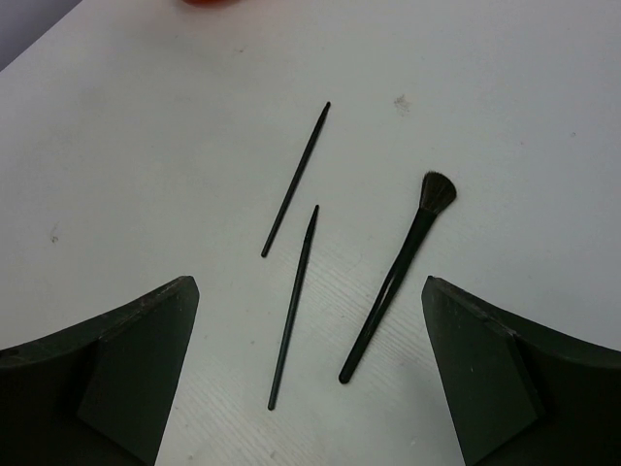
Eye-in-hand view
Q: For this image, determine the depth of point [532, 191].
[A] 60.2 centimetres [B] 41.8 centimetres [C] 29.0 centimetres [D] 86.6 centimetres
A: C
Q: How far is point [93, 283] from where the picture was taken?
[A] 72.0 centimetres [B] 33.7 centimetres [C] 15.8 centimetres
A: B
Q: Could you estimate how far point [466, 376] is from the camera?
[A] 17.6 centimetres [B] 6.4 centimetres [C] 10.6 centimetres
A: C
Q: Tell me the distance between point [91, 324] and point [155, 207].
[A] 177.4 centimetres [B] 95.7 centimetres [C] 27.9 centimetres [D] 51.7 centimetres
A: C
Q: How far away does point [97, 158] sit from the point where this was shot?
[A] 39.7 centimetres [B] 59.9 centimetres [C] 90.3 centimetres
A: A
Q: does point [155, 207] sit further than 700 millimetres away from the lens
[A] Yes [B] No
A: B
